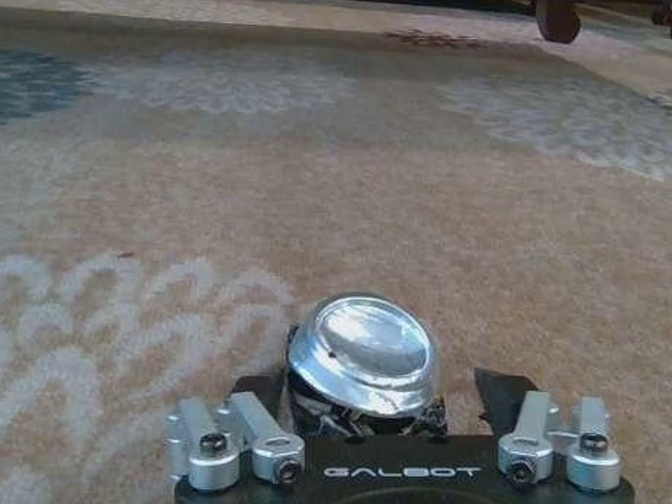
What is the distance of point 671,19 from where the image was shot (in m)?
1.575

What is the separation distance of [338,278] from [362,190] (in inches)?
5.17

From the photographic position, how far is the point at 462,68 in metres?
0.901

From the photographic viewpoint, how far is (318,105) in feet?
2.149

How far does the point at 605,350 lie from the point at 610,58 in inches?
40.63

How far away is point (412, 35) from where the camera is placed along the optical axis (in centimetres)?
115.8

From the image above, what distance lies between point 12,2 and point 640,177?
1.158 metres

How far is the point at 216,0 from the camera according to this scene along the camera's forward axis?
1.382 meters

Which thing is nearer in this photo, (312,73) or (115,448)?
(115,448)

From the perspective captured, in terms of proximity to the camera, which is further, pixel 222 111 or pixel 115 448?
pixel 222 111

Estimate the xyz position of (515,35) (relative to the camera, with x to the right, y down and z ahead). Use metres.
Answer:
(0.412, -0.496, 1.290)

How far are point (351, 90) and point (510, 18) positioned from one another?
111.7 cm

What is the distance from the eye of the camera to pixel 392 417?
195mm

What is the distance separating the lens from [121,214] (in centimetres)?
38.9

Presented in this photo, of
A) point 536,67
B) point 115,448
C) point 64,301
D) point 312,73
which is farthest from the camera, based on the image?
point 536,67

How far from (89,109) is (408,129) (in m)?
0.325

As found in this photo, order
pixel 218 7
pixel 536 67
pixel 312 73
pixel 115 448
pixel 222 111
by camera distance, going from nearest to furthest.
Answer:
pixel 115 448 → pixel 222 111 → pixel 312 73 → pixel 536 67 → pixel 218 7

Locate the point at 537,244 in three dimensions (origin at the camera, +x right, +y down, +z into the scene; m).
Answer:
(0.142, -0.005, 0.397)

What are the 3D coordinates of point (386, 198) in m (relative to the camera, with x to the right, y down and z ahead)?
(0.040, -0.042, 0.445)

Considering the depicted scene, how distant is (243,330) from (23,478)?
0.375 ft

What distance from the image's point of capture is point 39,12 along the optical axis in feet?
3.423

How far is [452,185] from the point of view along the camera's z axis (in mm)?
479

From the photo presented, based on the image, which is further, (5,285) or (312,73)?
(312,73)
